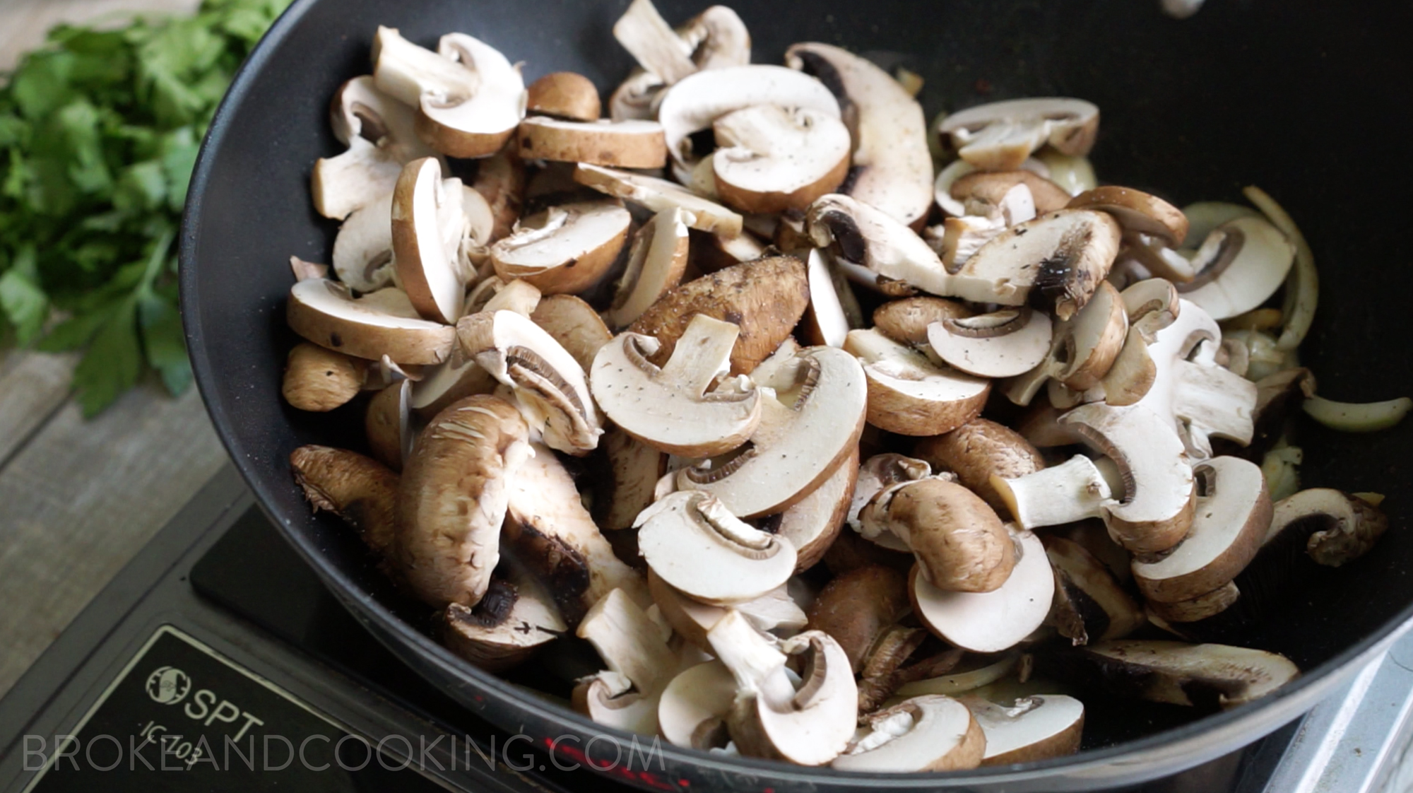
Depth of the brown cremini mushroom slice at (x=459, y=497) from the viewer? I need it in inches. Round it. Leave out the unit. 12
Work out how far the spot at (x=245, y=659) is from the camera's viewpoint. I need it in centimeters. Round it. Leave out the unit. 36
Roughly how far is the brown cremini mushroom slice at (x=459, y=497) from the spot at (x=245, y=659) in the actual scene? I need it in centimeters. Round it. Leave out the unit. 11
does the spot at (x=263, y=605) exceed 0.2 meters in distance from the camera Yes
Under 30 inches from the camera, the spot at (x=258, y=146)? Yes
